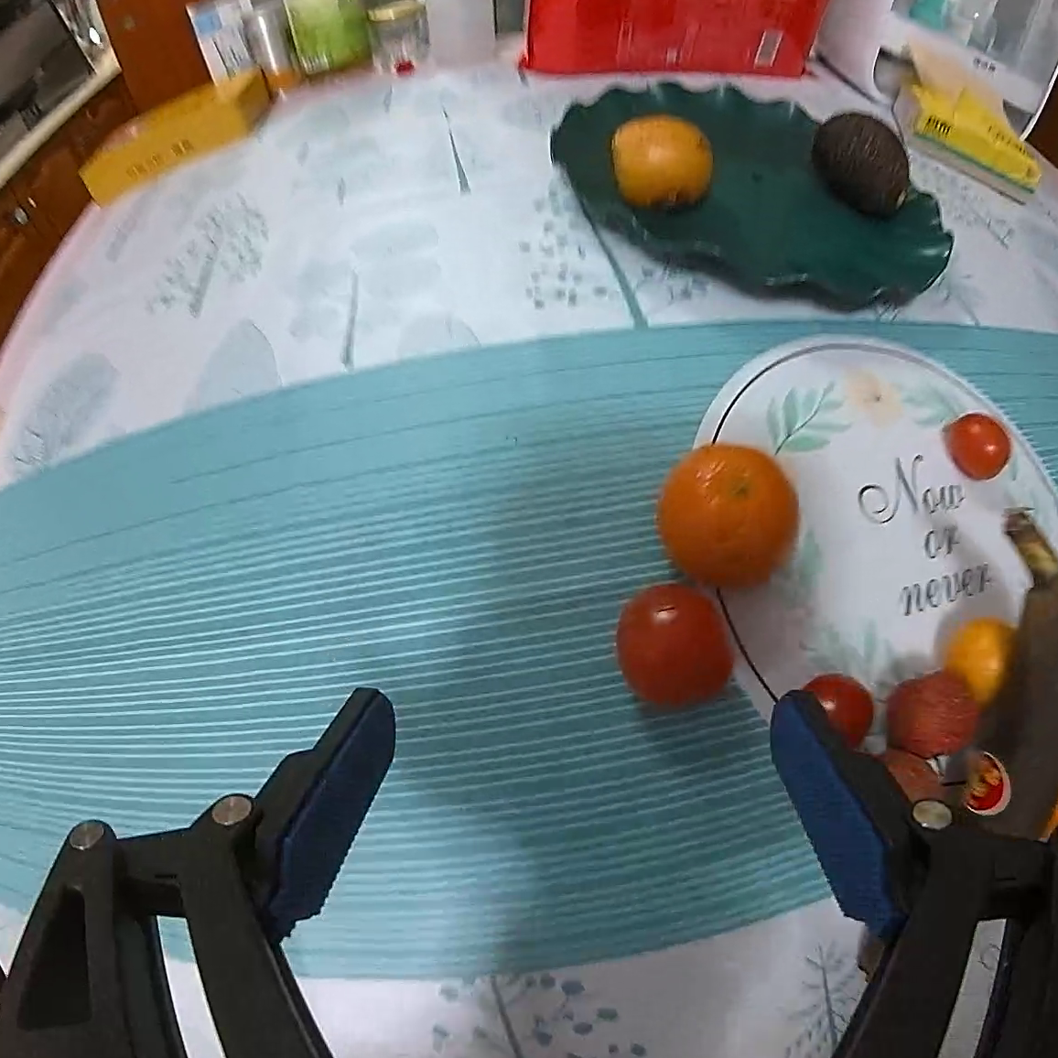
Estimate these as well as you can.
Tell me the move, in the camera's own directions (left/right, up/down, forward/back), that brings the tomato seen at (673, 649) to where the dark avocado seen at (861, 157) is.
right by 0.139 metres / up by 0.254 metres / forward by 0.086 metres

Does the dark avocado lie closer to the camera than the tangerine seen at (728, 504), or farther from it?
farther

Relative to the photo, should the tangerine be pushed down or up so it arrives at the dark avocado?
up

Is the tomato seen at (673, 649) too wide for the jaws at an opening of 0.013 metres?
yep

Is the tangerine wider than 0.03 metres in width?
yep

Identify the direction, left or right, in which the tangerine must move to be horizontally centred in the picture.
left

